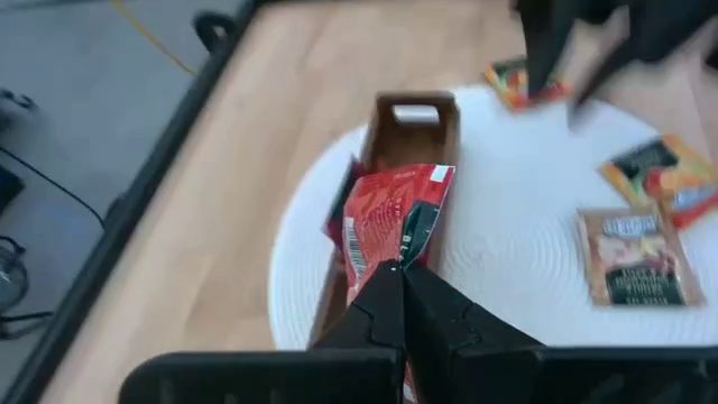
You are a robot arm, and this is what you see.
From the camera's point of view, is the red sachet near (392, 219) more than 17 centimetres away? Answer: No.
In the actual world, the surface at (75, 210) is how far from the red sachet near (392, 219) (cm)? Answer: 215.2
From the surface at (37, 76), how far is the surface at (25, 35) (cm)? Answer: 76.0
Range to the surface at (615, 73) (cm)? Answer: 15.7
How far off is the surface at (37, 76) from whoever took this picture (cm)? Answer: 252.4
